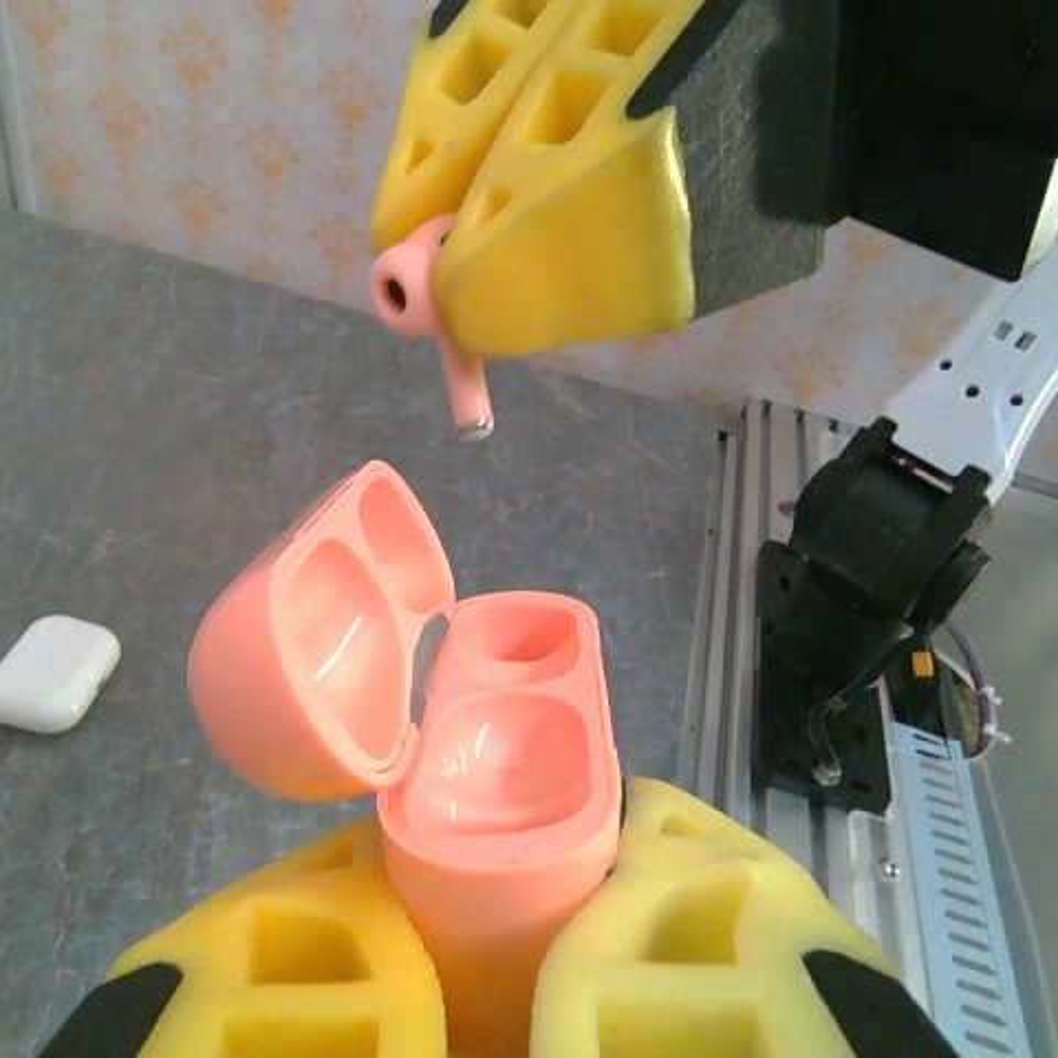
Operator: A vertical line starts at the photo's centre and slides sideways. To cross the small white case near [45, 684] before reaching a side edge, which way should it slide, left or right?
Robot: left
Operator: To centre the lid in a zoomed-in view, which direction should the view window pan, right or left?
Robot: left
